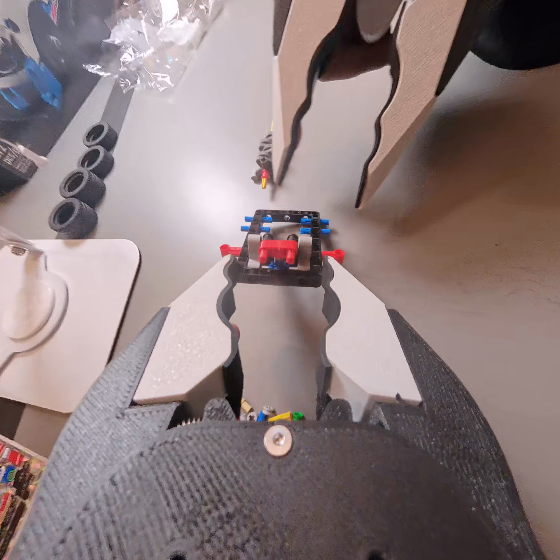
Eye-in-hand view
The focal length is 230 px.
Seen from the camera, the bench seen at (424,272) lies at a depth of 7 inches.
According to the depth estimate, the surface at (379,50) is 6 inches from the camera.
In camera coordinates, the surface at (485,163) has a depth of 7 inches.
